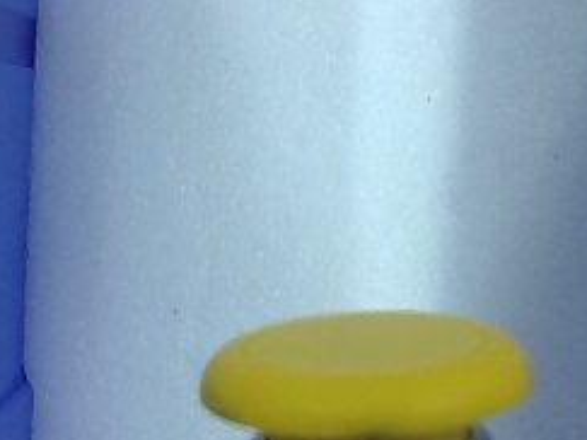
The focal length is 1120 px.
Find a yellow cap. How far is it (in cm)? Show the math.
Location: (368, 395)
Edges: (204, 394), (525, 394)
Span in pixels = 525 - 204 = 321 px
Physical span ~ 4.1 cm
Distance from the camera = focal length * physical span / span in pixels = 1120 * 4.1 / 321 = 14.3 cm
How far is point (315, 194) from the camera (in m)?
0.26
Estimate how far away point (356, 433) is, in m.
0.13
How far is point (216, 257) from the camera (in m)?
0.26
